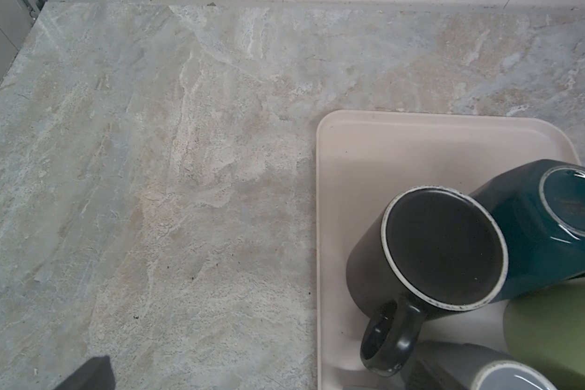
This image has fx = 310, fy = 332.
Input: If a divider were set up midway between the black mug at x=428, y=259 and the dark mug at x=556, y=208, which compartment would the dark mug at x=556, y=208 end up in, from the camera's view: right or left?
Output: Right
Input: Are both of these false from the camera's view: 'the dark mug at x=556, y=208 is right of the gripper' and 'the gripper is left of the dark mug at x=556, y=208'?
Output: No
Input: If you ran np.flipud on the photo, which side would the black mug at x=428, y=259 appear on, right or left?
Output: Right
